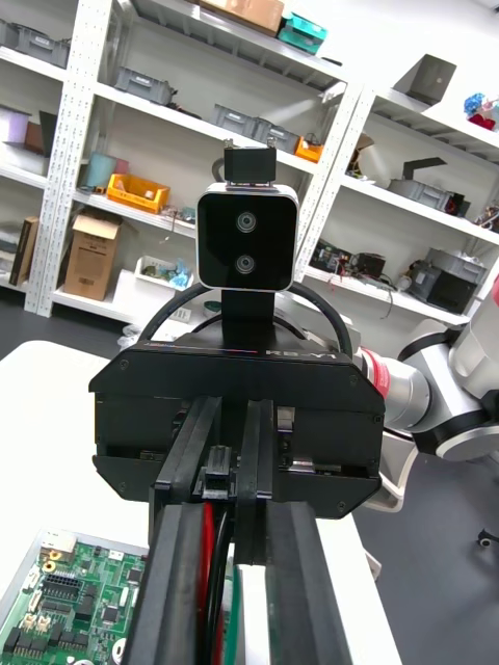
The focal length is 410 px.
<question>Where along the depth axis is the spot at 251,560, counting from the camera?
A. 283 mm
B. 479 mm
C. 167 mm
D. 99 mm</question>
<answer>D</answer>
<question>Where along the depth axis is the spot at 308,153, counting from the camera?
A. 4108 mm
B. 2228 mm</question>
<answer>B</answer>
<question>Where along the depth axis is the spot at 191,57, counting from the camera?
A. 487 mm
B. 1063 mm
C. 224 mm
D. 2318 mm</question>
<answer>D</answer>
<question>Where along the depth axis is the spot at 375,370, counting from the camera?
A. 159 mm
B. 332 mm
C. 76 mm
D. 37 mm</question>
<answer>B</answer>
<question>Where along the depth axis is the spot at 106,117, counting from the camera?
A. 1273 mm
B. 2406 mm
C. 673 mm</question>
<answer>B</answer>
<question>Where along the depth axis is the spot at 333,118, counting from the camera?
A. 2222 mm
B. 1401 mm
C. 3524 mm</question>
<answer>A</answer>
